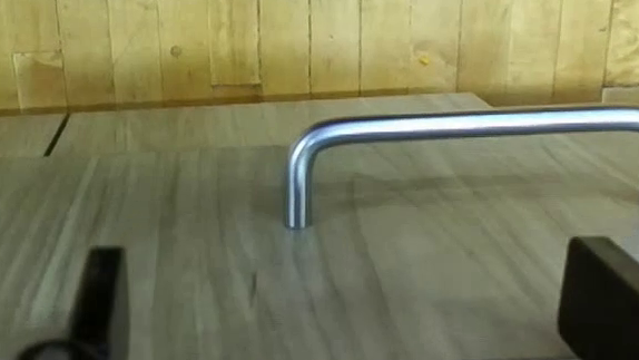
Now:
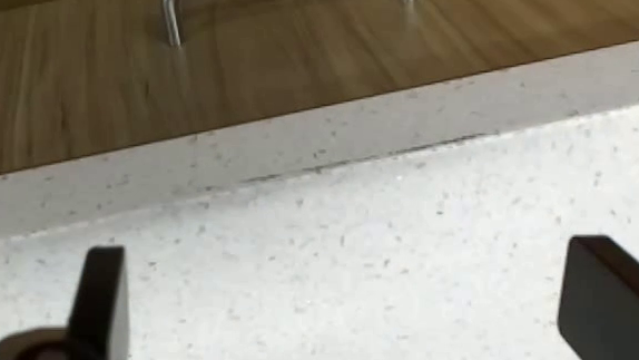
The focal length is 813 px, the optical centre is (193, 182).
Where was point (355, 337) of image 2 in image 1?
out of view
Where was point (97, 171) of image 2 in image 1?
out of view
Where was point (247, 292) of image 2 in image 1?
out of view
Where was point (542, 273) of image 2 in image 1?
out of view
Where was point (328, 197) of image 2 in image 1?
out of view
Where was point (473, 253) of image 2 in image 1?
out of view
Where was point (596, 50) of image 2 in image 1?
out of view
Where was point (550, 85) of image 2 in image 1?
out of view
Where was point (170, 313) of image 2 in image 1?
out of view
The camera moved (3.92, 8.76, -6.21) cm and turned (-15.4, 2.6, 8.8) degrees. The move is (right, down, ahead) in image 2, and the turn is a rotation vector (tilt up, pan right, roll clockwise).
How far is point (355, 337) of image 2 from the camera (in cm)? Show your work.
Match in image 1: out of view, so can't triangulate
Estimated depth ≈ 28.8 cm
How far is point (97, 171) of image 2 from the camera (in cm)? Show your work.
Match in image 1: out of view, so can't triangulate
Estimated depth ≈ 26.9 cm
